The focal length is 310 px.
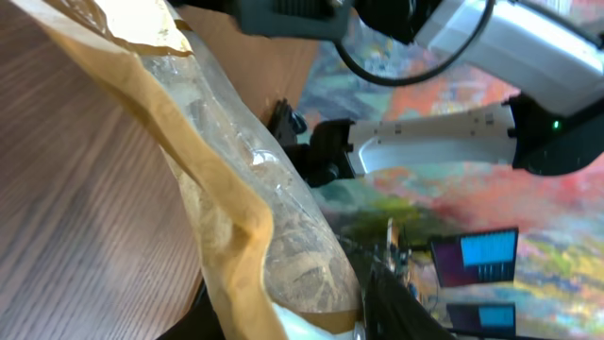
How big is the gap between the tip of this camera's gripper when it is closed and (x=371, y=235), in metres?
1.619

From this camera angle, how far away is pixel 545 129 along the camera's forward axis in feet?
1.056

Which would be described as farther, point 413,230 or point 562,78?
point 413,230

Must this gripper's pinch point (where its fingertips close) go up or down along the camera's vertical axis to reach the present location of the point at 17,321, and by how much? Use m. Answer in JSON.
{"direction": "down", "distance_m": 0.076}

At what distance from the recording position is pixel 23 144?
23.4cm

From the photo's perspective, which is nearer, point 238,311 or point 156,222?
point 238,311

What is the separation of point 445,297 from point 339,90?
4.532 ft

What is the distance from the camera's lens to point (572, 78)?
0.910 feet

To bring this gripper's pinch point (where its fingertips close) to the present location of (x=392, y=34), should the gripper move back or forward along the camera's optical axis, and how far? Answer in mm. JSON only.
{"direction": "forward", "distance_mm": 162}

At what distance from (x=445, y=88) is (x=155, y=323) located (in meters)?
0.991

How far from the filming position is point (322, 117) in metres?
1.161

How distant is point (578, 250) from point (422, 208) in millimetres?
650

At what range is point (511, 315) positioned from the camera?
166.2cm

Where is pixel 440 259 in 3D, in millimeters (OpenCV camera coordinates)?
(651, 418, 1447)

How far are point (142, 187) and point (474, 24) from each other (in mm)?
346

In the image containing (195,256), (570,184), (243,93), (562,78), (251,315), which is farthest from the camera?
(570,184)

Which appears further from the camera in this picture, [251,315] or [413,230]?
[413,230]

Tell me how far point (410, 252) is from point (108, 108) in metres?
1.491

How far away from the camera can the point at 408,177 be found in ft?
4.428

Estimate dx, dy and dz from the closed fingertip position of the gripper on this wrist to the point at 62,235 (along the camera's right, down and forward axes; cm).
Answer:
(-19.8, 2.0, 15.6)

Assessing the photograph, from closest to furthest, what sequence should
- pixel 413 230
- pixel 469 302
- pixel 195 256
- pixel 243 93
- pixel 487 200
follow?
pixel 195 256 < pixel 243 93 < pixel 487 200 < pixel 413 230 < pixel 469 302

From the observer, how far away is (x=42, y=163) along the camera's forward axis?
24.3 cm

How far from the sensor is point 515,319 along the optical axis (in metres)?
1.671

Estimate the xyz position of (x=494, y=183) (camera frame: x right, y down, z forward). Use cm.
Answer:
(77.6, 5.1, 123.5)

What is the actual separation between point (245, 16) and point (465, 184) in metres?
1.371

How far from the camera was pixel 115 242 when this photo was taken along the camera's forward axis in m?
0.290

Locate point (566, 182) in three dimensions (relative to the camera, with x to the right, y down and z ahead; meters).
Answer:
(0.991, 0.044, 1.139)
